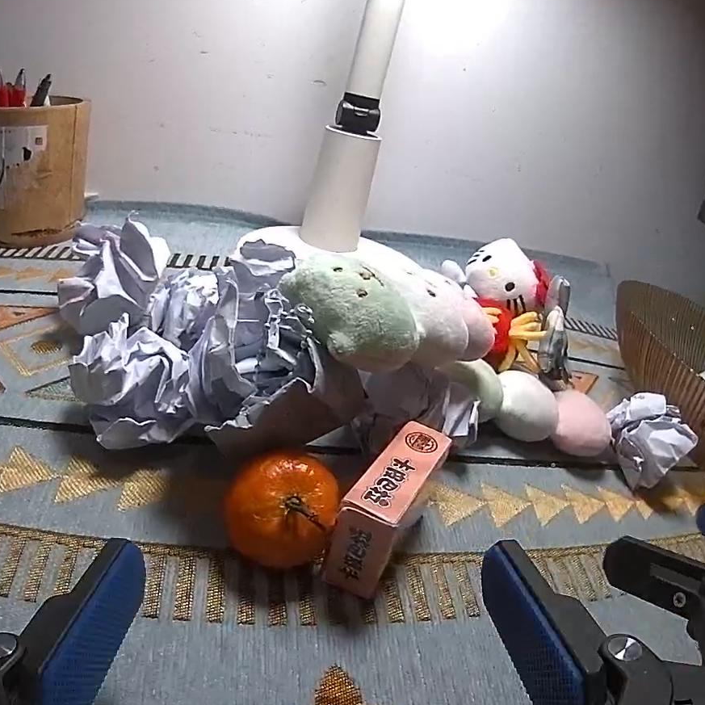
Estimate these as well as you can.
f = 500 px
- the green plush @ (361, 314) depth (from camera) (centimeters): 16.0
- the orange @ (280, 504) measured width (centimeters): 3.6
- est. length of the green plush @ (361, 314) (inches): 2.0
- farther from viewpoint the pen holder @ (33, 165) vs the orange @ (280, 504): pen holder
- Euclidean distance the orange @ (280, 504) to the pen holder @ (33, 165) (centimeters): 33.9
